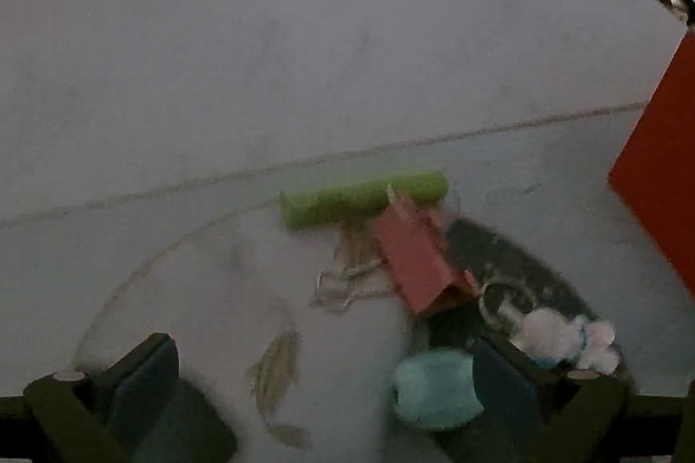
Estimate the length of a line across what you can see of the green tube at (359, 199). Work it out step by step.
Physical size: about 7.8 cm
Edge pixels: (281, 213), (448, 185)
Apparent size = sqrt((448 - 281)^2 + (213 - 185)^2) = 169 px
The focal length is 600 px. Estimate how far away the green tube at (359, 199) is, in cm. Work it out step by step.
Distance from the camera = focal length * physical size / apparent size = 600 * 7.8 / 169 = 27.7 cm
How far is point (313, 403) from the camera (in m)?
0.210
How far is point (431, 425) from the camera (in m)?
0.205
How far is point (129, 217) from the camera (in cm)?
25.8
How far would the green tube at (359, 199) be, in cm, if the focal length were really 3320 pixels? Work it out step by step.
Distance from the camera = focal length * physical size / apparent size = 3320 * 7.8 / 169 = 153.2 cm
